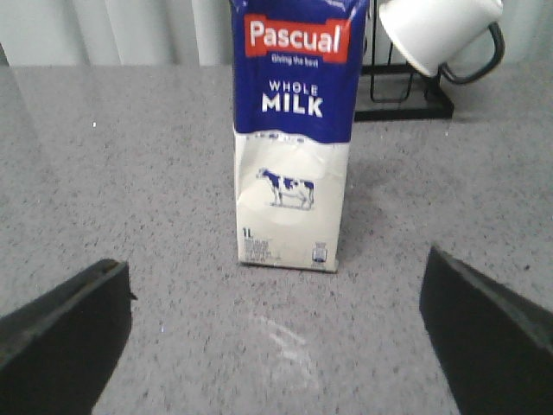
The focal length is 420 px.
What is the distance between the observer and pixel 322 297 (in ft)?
0.980

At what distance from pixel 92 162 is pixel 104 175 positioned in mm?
32

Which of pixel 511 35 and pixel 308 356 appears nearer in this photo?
pixel 308 356

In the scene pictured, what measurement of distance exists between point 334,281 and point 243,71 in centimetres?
16.5

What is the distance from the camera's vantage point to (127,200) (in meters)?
0.390

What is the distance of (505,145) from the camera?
45.1cm

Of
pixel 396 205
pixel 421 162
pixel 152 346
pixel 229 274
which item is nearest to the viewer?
pixel 152 346

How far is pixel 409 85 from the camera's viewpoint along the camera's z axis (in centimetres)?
55.4

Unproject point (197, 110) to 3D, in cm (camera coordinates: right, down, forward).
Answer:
(-10.0, -9.8, 53.1)

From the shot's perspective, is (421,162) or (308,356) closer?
(308,356)

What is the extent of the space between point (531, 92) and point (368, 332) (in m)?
0.438

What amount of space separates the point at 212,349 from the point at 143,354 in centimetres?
4.4

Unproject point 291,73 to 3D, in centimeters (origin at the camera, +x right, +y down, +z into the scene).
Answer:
(0.8, -6.2, 23.1)

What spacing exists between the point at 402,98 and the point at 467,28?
13.7cm

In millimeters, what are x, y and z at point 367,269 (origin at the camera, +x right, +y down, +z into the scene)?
(68, 61, 319)

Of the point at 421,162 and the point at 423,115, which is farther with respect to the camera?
the point at 423,115

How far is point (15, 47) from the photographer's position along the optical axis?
0.635 m

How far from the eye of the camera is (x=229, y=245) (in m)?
0.342

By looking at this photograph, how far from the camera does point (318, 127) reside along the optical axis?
0.803 ft

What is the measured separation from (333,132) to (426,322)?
159 mm

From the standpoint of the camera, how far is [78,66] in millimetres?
648

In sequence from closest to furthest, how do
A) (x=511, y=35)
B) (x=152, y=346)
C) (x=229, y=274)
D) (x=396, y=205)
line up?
1. (x=152, y=346)
2. (x=229, y=274)
3. (x=396, y=205)
4. (x=511, y=35)

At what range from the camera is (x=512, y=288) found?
30.2 cm
